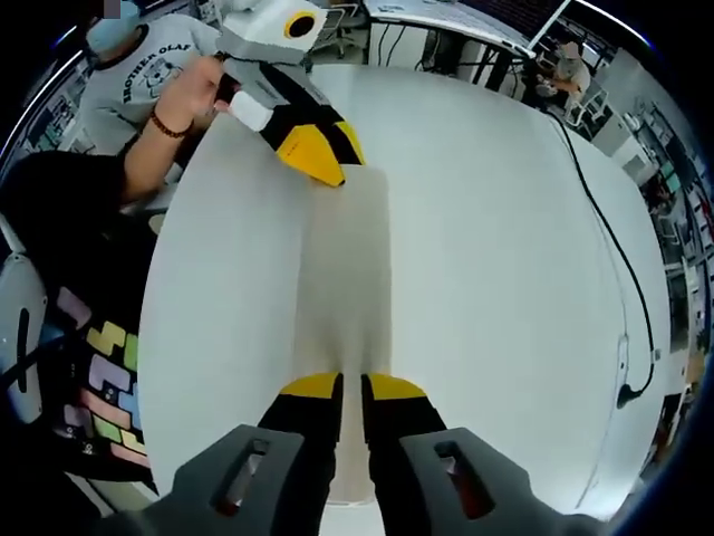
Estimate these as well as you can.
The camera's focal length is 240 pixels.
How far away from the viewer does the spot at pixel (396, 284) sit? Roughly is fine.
17 centimeters
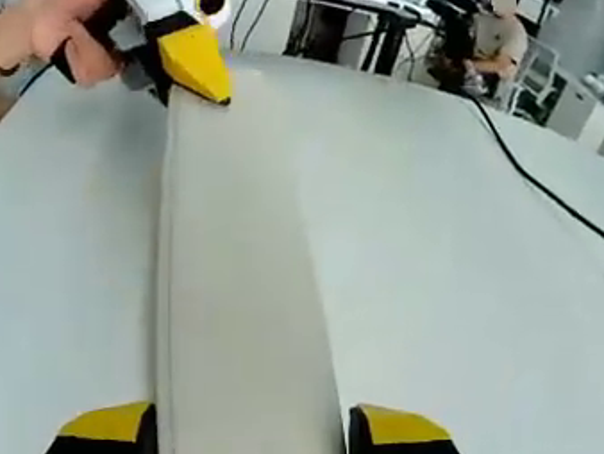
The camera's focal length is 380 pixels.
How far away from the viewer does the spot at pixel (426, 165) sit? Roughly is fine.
35 centimeters
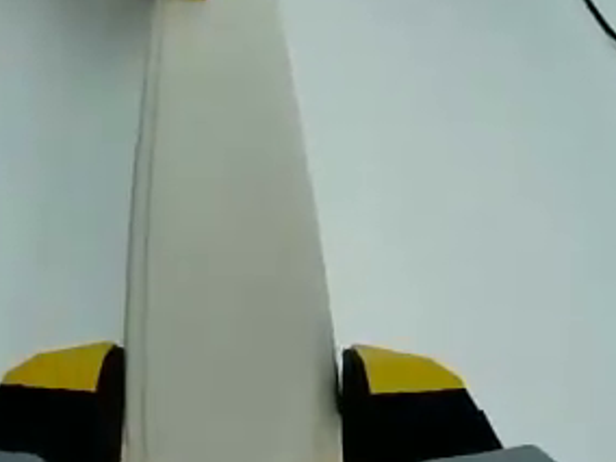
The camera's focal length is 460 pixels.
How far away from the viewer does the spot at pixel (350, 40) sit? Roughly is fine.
23 centimeters
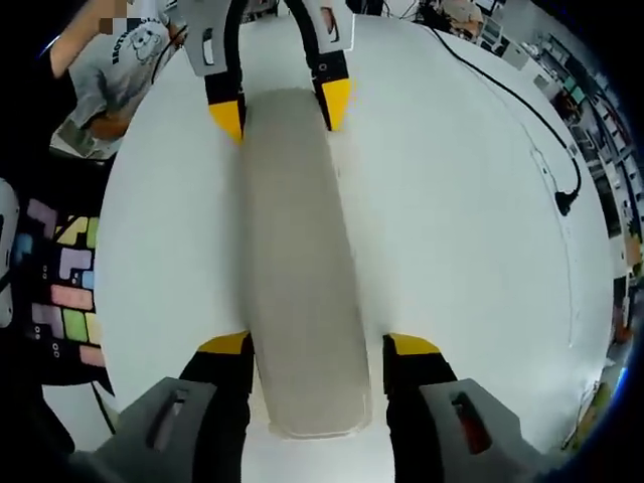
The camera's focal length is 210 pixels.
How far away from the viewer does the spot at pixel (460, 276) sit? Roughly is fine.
13 centimeters
